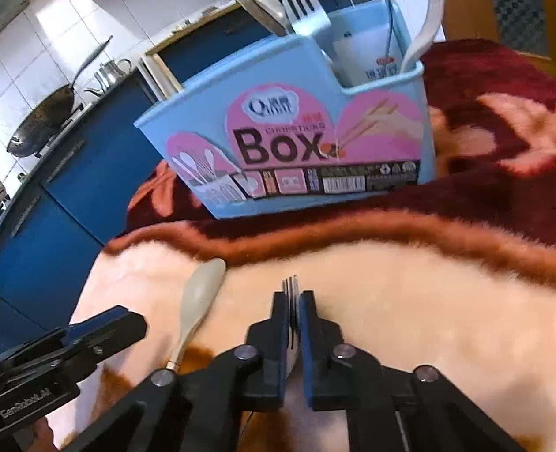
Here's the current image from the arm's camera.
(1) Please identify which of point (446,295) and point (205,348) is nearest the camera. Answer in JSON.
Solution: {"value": "point (446,295)"}
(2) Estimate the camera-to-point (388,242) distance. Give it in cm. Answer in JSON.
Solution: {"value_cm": 13.3}
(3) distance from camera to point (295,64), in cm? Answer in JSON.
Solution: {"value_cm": 11.2}
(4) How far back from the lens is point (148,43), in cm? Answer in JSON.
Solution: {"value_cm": 89.6}
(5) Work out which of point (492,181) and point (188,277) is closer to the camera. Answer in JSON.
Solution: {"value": "point (492,181)"}
